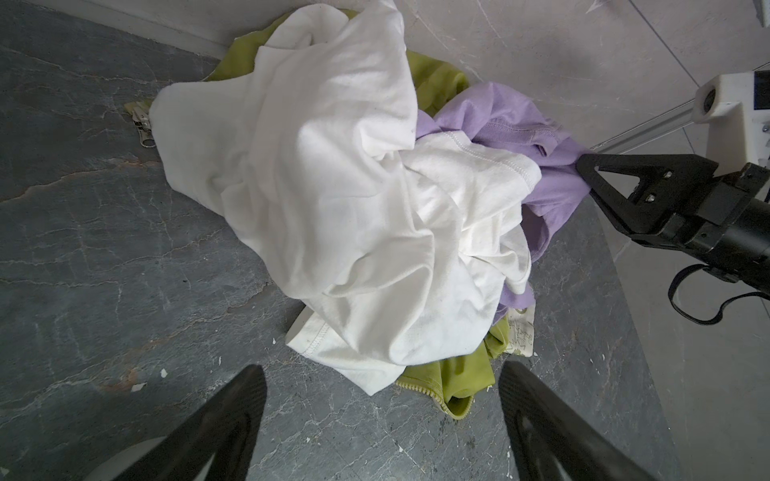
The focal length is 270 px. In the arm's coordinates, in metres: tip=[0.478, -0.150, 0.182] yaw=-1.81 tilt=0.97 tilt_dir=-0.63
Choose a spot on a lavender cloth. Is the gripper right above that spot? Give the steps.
Lavender cloth: at (495, 114)
Going straight down, the gripper lands at: (284, 368)
Offset right in the image ≈ 0.140 m
Offset up in the image ≈ 0.209 m
Image right, in the arm's axes = (cos(yaw), sin(yaw)) = (cos(-1.81), sin(-1.81)) = (-0.237, -0.972)
Image up, in the arm's axes = (-sin(yaw), cos(yaw)) = (0.972, -0.237)
Move = offset right * image right + offset up * image up = 0.140 * (-0.237, -0.972) + 0.209 * (0.972, -0.237) = (0.170, -0.186) m
Goal = tip + move = (0.478, -0.150) + (0.170, -0.186) = (0.648, -0.336) m
Distance to move = sqrt(0.170^2 + (-0.186)^2) = 0.252 m
Lined up (within 0.02 m)? 0.252 >= 0.02, so no
